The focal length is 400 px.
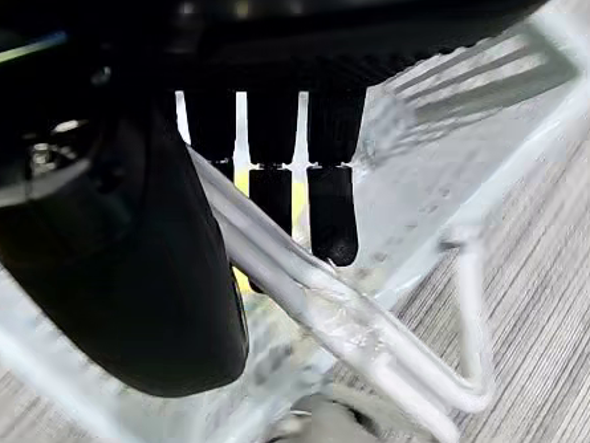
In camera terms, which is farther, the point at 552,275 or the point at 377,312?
the point at 552,275

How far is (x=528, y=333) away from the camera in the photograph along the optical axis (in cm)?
59.8

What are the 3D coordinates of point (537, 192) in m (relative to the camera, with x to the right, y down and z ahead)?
(0.373, -0.045, 0.671)

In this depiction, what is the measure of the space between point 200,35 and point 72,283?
0.04 m

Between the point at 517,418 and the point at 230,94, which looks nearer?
the point at 230,94

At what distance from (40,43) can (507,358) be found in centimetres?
65.9

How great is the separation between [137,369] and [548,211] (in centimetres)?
71.6

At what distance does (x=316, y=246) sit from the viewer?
144 millimetres

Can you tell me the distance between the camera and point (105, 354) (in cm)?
7.5

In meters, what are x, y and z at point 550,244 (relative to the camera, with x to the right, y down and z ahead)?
(0.375, 0.034, 0.642)

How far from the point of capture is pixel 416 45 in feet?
0.20

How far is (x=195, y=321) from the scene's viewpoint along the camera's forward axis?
0.249 feet

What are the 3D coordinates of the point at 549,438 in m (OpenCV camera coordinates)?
(0.321, 0.276, 0.551)

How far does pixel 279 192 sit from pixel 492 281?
567 mm

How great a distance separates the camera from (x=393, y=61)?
0.213 ft

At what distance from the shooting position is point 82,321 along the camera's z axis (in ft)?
0.22

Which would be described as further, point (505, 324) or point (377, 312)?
point (505, 324)

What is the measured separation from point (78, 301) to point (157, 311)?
0.01 m

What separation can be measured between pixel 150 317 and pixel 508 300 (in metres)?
0.64

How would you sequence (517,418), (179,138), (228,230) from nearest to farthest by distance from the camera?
(179,138) < (228,230) < (517,418)

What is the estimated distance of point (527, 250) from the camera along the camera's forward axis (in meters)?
0.64

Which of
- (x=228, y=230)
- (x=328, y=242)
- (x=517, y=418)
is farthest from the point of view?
(x=517, y=418)

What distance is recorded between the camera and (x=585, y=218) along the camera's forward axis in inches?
25.84
